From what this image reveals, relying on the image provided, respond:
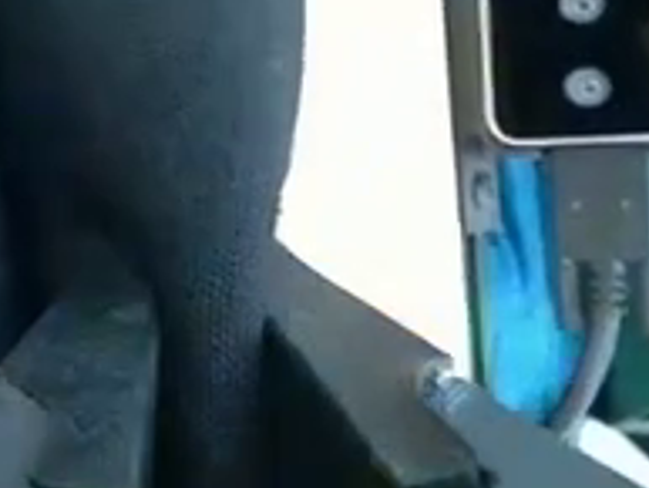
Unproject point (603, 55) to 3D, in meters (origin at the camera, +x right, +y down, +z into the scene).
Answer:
(0.059, -0.042, 0.251)

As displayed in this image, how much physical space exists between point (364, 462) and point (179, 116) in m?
0.046

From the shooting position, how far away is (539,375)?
292 millimetres

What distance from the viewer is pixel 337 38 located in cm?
21.3

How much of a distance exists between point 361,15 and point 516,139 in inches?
2.14

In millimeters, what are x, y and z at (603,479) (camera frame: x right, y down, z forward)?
(15, 13, 68)

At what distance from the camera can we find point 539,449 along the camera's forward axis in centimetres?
7.0

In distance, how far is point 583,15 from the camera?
0.825ft

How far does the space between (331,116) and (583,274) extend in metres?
0.087

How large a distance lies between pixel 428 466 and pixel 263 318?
25 mm

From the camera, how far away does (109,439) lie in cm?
6.6

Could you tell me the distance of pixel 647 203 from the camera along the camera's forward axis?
26.1cm

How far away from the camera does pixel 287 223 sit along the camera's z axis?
0.194 meters

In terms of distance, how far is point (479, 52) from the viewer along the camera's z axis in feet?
0.847

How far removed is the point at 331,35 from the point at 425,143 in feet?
0.156

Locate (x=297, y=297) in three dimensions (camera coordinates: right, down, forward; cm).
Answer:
(-0.3, 0.4, 9.1)

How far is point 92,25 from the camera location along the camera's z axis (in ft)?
0.347
